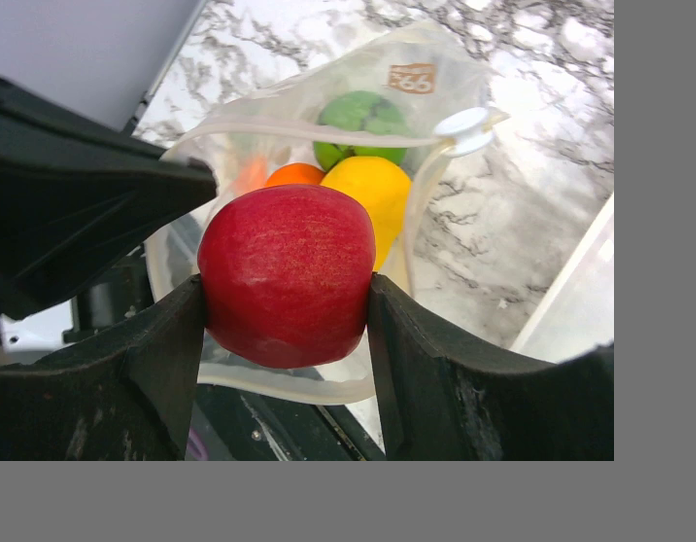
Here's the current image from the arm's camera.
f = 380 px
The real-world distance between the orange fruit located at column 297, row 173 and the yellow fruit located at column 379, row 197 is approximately 7.7 cm.
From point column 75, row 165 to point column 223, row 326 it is 6.8 cm.
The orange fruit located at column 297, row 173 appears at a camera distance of 31.1 cm.
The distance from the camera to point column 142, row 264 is 38.7 cm.
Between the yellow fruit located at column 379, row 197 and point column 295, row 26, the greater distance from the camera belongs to point column 295, row 26.
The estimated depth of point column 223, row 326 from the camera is 13.2 cm.
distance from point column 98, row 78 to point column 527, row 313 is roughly 57.8 cm
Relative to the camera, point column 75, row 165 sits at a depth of 11.0 cm.
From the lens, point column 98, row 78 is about 51.8 cm away.
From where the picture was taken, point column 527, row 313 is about 30.1 cm away.
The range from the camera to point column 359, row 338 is 14.0 cm.
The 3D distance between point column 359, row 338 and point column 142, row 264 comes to 31.0 cm.
